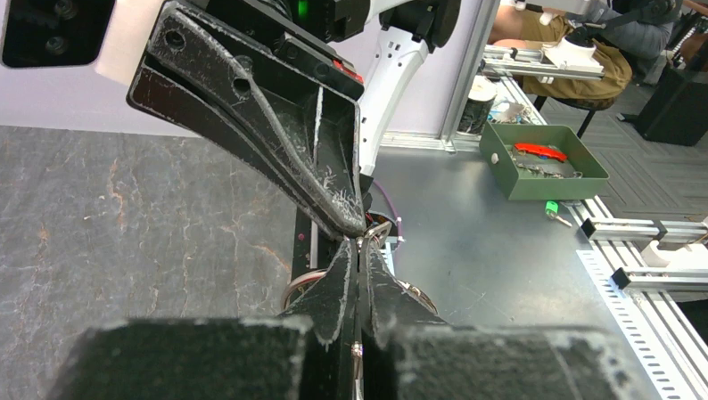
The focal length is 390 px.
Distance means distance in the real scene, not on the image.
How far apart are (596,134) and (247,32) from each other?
3.007 m

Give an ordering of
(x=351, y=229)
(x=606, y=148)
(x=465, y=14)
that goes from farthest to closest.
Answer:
(x=606, y=148)
(x=465, y=14)
(x=351, y=229)

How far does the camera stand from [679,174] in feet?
7.767

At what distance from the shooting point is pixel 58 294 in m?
0.511

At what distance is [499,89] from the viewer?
3.631 ft

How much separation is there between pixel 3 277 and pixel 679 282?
1.004 metres

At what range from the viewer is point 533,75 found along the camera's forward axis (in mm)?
1237

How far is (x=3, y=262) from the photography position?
536 mm

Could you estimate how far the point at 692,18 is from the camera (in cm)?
306.3

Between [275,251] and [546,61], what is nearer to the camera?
[275,251]

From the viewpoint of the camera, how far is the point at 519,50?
1288 millimetres

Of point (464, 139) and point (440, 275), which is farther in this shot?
point (464, 139)

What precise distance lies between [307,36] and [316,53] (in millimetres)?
13

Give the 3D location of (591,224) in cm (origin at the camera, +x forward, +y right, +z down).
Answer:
(69.1, 43.7, 4.4)

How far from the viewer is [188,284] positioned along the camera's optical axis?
0.543 m

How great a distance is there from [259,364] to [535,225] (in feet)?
2.491

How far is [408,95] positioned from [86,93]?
638mm

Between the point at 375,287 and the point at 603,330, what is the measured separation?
61.3 centimetres

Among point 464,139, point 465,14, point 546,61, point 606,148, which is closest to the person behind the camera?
point 465,14

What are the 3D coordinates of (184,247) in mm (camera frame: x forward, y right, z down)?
(587, -257, 72)

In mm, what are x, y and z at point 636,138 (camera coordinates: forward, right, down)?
(2644, 1995, -435)

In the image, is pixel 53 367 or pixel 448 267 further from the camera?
pixel 448 267

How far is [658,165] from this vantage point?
2.422m
